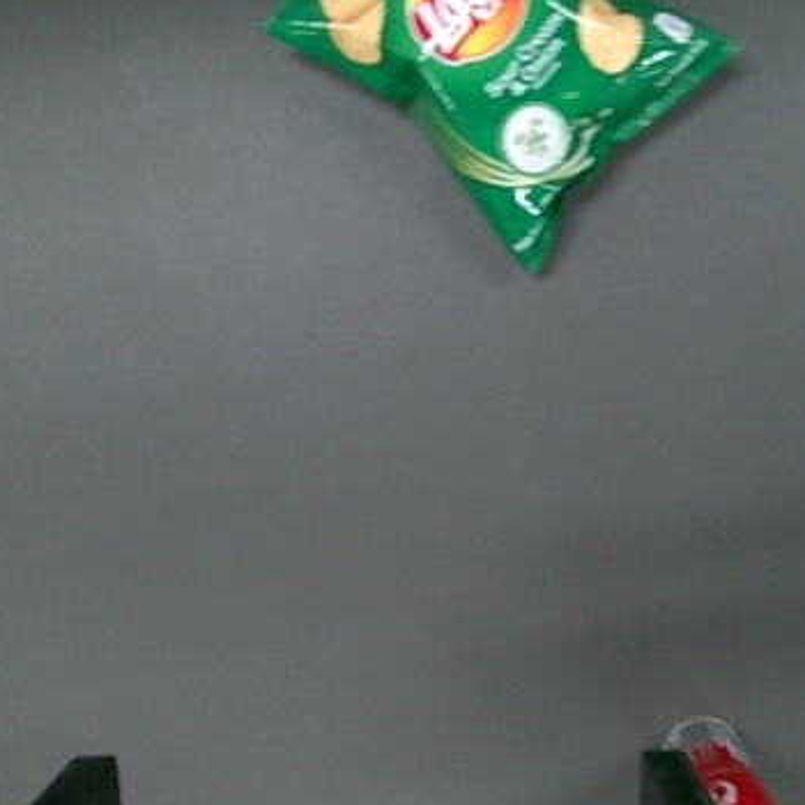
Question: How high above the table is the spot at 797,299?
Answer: 0.000 metres

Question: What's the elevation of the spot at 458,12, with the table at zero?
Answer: 0.078 metres

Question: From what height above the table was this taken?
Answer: 0.568 metres

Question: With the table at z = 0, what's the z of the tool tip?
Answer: 0.418 metres

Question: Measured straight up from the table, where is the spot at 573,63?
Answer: 0.070 metres

